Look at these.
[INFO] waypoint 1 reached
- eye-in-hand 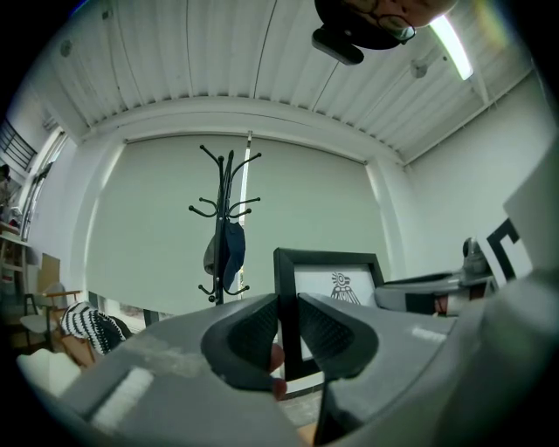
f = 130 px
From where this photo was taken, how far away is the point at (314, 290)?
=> About 12.0 centimeters
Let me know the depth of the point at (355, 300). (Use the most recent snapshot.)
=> About 12.8 centimeters
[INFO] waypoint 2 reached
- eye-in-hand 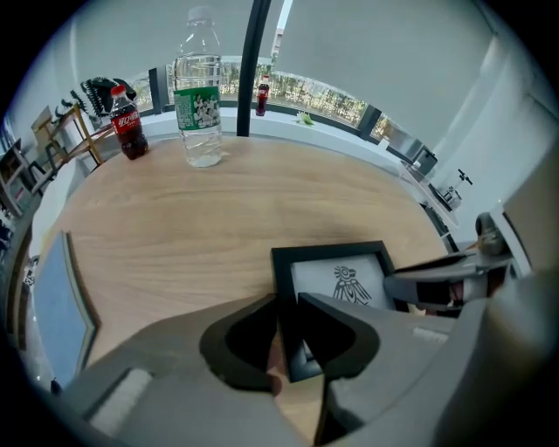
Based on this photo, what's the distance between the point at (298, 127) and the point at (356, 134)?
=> About 65.2 centimeters
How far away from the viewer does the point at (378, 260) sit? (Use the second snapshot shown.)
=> About 14.7 centimeters
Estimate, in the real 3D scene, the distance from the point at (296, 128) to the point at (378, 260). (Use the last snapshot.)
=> About 83.1 centimeters
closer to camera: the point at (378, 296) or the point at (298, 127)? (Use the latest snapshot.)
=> The point at (378, 296)
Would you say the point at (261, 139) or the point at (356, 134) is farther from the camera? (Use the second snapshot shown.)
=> The point at (356, 134)
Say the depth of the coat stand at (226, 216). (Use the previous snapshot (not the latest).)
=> About 52.4 centimeters
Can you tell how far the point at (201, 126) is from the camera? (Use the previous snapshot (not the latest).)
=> About 109.9 centimeters
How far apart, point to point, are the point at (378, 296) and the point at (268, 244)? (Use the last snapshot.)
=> About 14.4 centimeters
